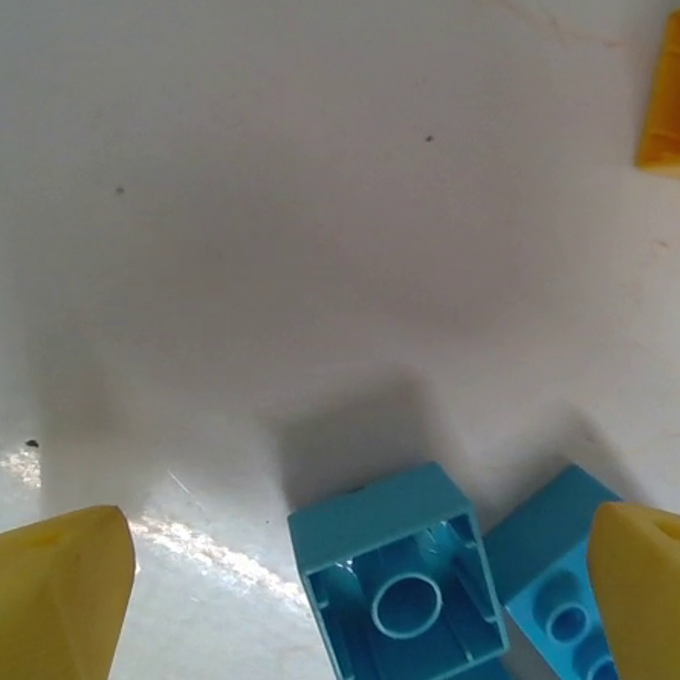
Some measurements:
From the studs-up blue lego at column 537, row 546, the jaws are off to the left as seen in the photo.
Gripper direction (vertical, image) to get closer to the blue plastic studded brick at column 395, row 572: down.
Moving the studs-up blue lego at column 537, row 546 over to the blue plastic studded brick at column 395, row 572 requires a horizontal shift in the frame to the left.
